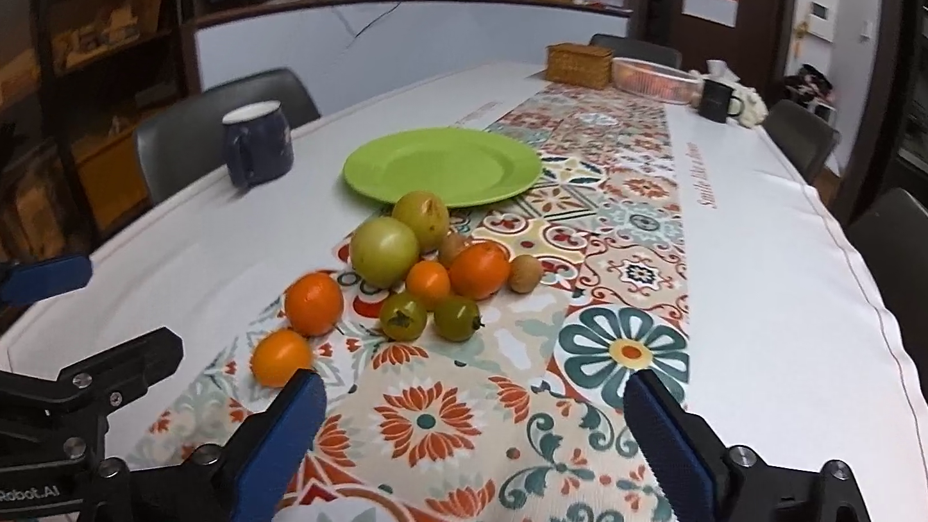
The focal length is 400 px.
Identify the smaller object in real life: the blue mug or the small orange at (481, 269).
small orange
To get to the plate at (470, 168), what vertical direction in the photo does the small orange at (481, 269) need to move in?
up
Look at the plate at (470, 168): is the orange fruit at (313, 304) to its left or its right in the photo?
left
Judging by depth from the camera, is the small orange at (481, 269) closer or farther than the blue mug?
closer
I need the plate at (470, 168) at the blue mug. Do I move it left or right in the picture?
left
